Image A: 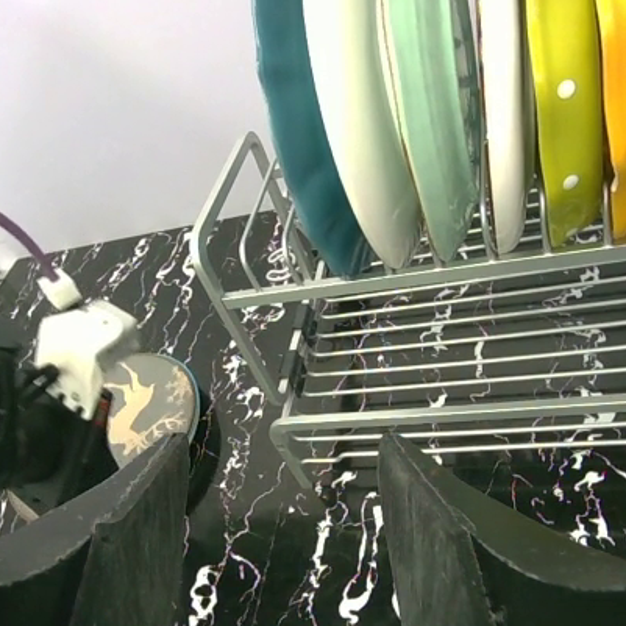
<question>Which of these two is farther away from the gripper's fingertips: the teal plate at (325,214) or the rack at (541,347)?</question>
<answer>the rack</answer>
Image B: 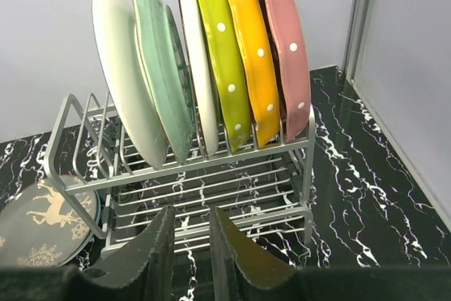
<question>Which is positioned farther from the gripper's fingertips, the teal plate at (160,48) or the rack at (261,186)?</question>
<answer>the rack</answer>
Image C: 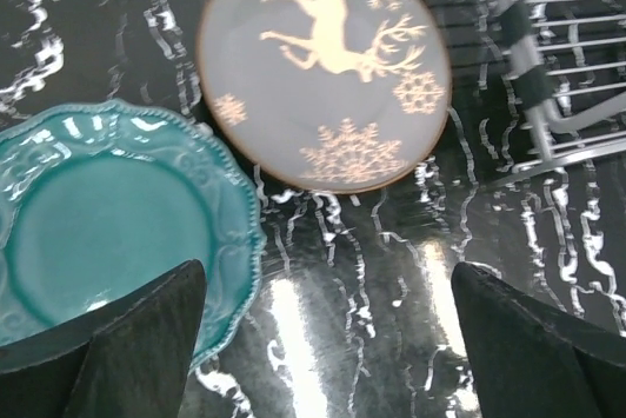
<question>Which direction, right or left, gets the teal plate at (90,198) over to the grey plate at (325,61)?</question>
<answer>right</answer>
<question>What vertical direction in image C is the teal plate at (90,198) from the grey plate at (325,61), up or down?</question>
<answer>down</answer>
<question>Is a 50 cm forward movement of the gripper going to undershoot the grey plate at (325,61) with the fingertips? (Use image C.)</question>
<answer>no</answer>
